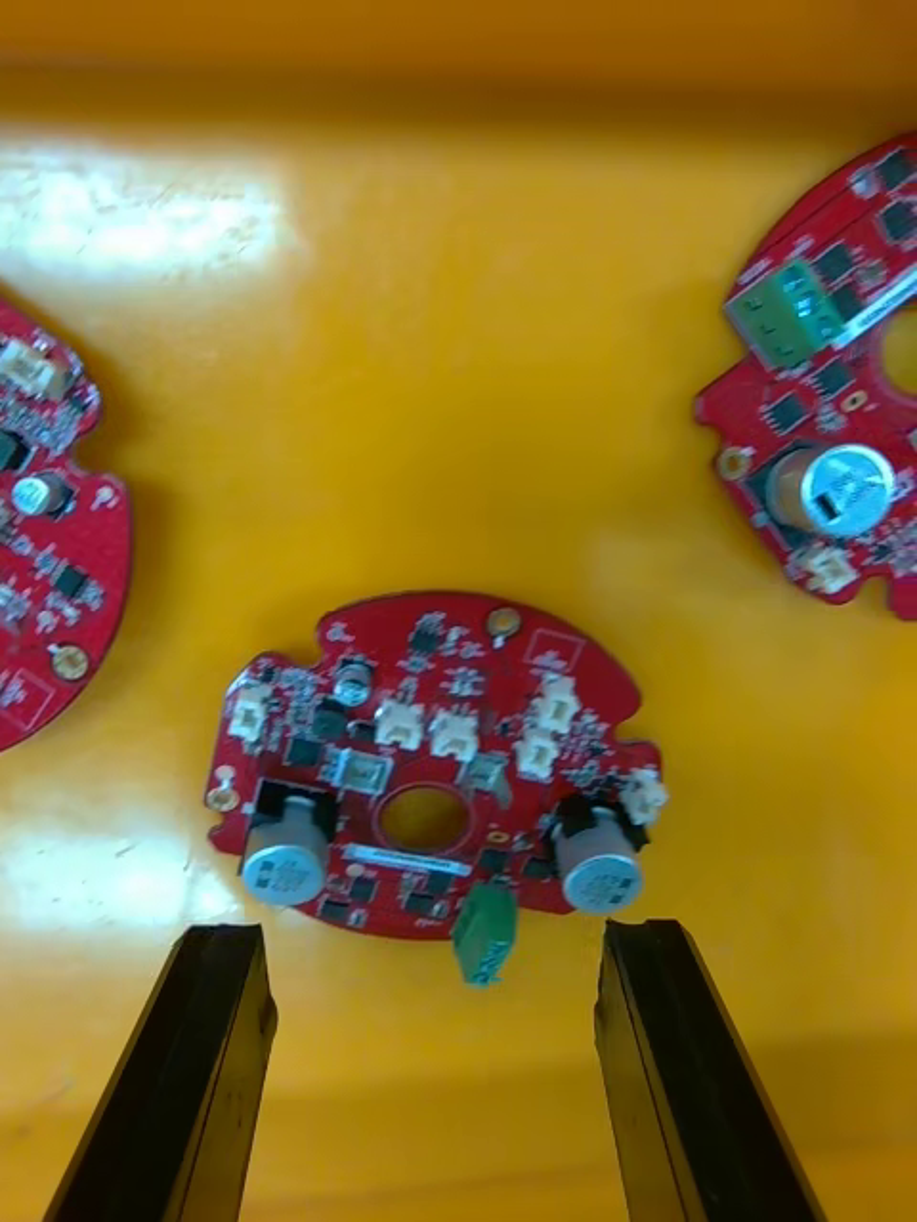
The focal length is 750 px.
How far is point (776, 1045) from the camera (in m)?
0.203
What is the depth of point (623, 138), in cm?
13.2
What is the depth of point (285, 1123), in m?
0.193
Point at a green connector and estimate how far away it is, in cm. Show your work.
Location: (486, 930)
Edges: (467, 982), (499, 886)
Apparent span = √((499 - 467)² + (982 - 886)²) = 101 px
Real span ≈ 2.1 cm
Depth = focal length × real span / apparent span = 750 × 2.1 / 101 = 15.6 cm
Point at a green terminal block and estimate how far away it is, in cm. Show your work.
Location: (791, 316)
Edges: (749, 343), (825, 292)
Apparent span = √((825 - 749)² + (343 - 292)²) = 92 px
Real span ≈ 1.6 cm
Depth = focal length × real span / apparent span = 750 × 1.6 / 92 = 13.0 cm
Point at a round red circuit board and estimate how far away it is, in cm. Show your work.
Location: (476, 680)
Edges: (222, 722), (615, 802)
Apparent span = √((615 - 222)² + (802 - 722)²) = 401 px
Real span ≈ 8.4 cm
Depth = focal length × real span / apparent span = 750 × 8.4 / 401 = 15.7 cm
